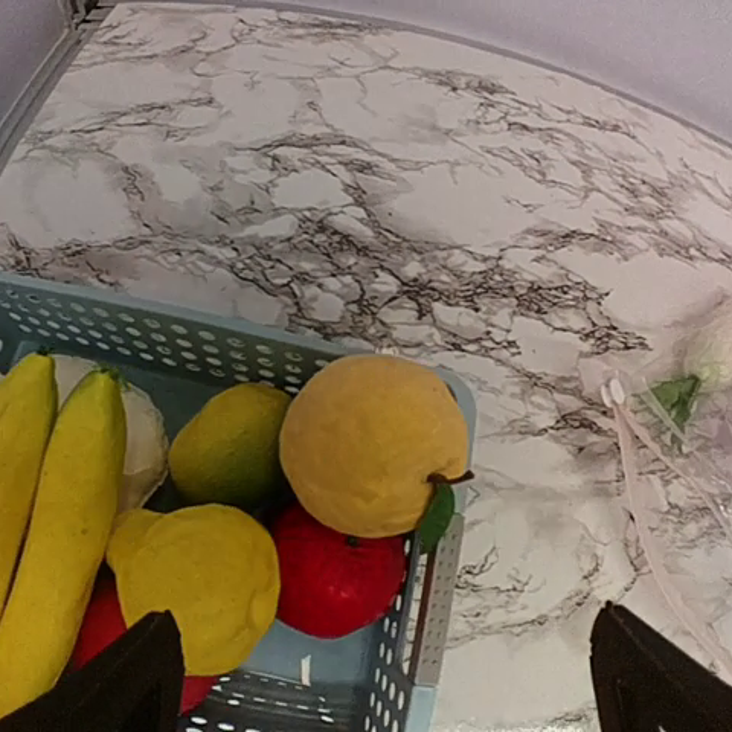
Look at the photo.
What would the coordinates of the pale vegetable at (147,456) be in the camera's reference frame (x right, y down, z forward), in inches?
=> [-4.5, 1.6, 9.2]
Give the coordinates of the banana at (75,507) relative to where the fingertips meet when the gripper is closed, in inches, camera axes x right, y down, z forward.
=> [-4.7, -0.1, 3.0]
